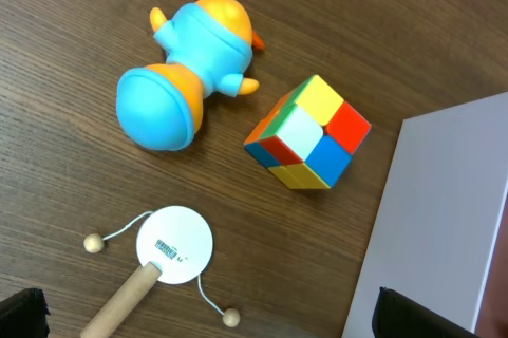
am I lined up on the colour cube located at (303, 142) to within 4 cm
Nope
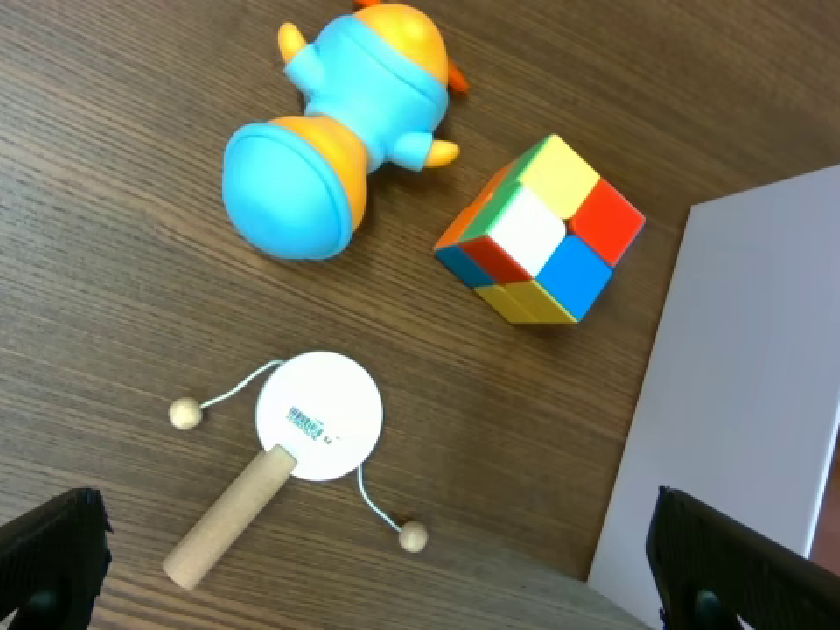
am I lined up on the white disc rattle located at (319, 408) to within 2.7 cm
Nope
